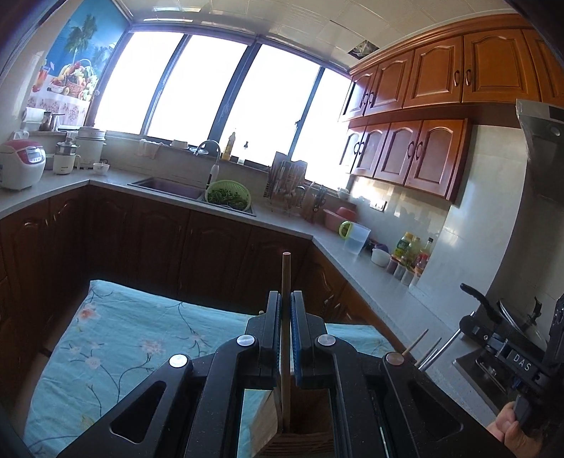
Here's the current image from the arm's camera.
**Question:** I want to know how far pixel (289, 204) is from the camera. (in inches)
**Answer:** About 63 inches.

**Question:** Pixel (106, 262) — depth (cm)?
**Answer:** Around 104 centimetres.

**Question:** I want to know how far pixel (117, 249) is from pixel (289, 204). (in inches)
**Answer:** approx 48 inches

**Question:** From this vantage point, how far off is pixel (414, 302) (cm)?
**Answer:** I'd estimate 76 centimetres.

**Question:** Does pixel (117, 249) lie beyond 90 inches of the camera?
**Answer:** no

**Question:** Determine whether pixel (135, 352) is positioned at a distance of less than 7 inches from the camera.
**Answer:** no

